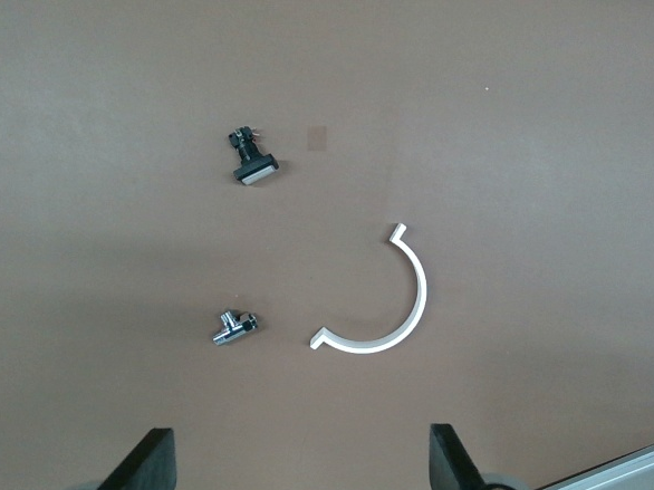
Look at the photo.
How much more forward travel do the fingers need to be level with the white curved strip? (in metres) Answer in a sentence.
The forward distance from the fingertips along the approach axis to the white curved strip is 0.392 m.
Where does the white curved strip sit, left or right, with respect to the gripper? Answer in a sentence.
The white curved strip is positioned to the gripper's right.
